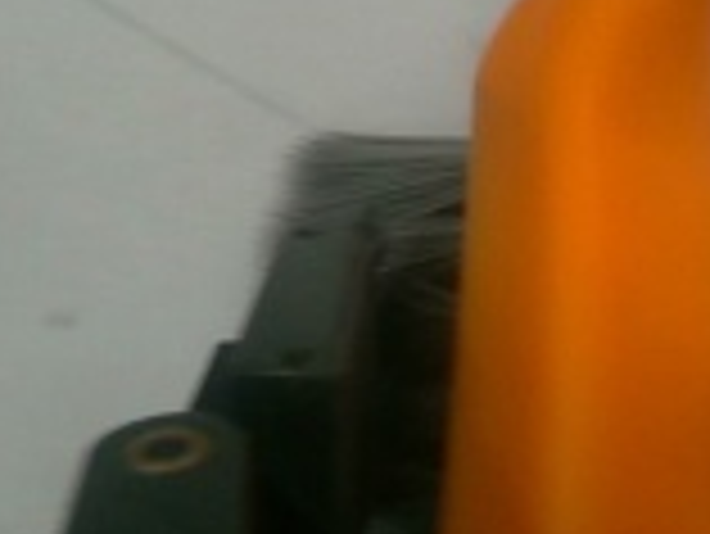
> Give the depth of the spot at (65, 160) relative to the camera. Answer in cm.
17.3 cm.
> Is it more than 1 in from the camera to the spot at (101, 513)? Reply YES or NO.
YES.
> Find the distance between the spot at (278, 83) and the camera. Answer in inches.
6.4 in.
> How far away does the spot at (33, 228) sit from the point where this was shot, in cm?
16.9 cm.
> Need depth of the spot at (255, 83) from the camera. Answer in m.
0.164 m.
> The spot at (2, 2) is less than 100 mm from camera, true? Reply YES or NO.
NO.
